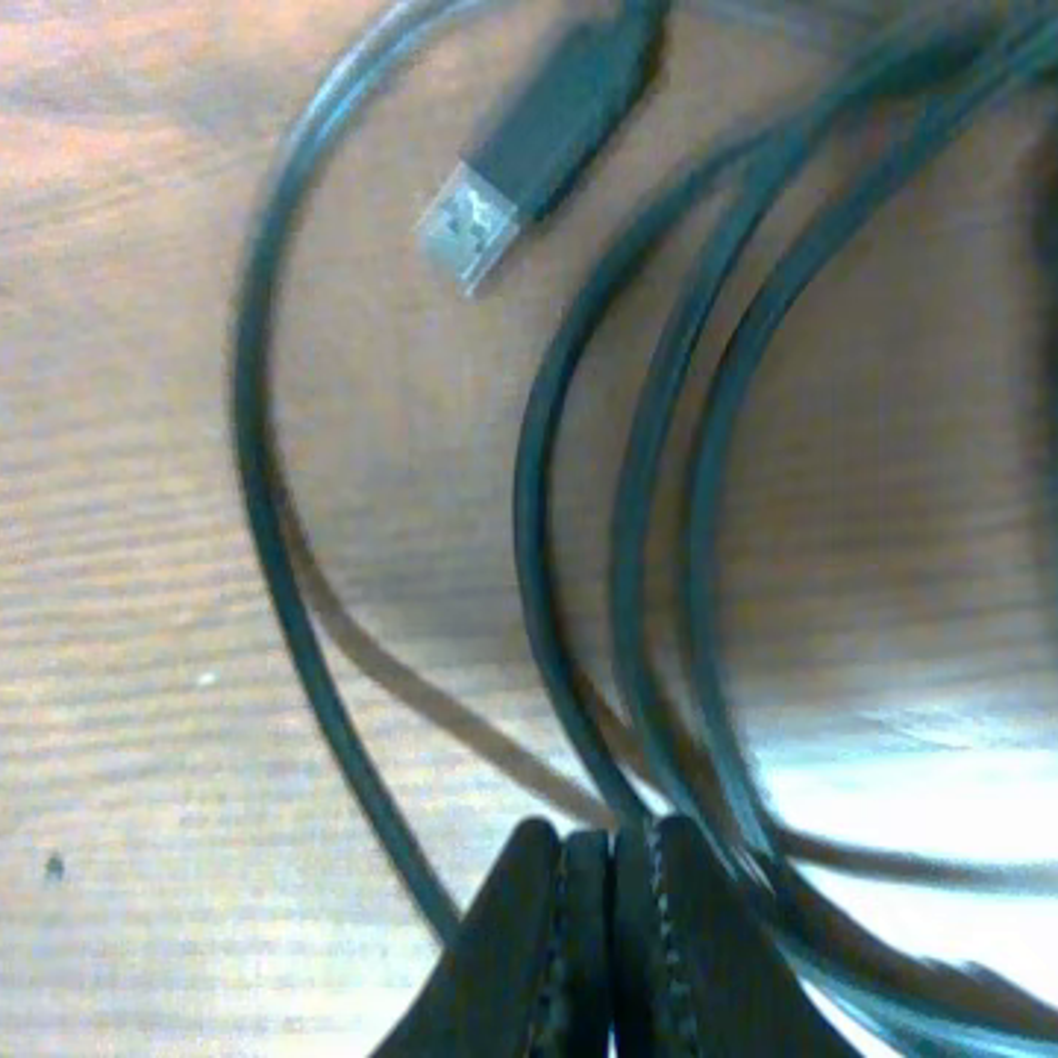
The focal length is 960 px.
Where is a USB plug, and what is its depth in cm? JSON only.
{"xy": [524, 160], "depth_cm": 13.1}
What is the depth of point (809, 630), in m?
0.13
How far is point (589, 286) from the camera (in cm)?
13.4
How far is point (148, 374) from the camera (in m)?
0.15
